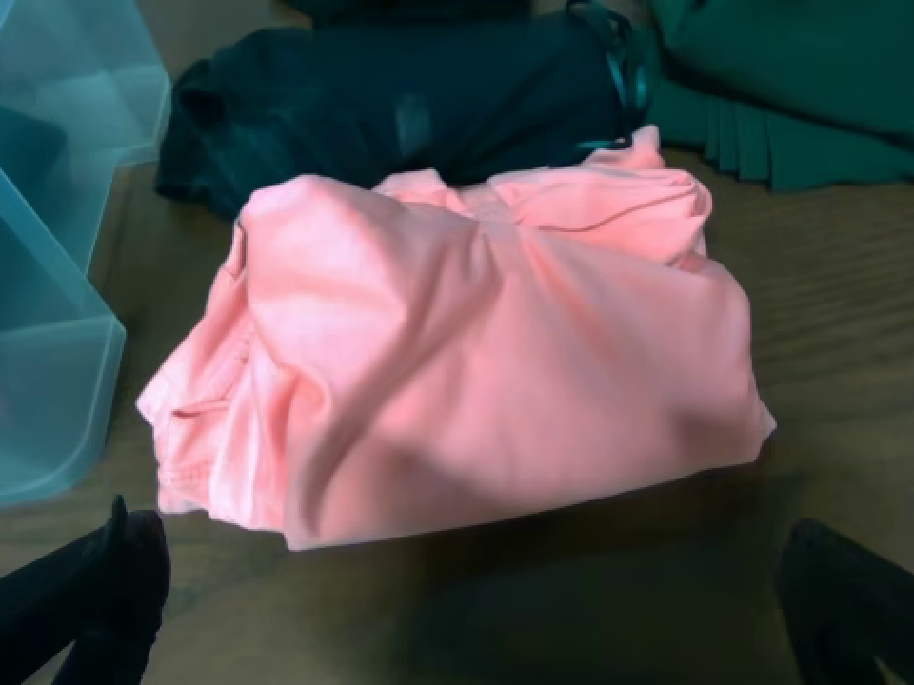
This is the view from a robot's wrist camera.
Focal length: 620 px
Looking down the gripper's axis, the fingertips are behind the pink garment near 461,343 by 6 centimetres.
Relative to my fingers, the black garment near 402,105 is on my left.
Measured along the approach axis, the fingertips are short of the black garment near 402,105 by 19 centimetres.
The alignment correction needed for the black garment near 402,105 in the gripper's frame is 3 centimetres to the left and 5 centimetres up.
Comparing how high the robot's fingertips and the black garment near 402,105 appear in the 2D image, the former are lower.
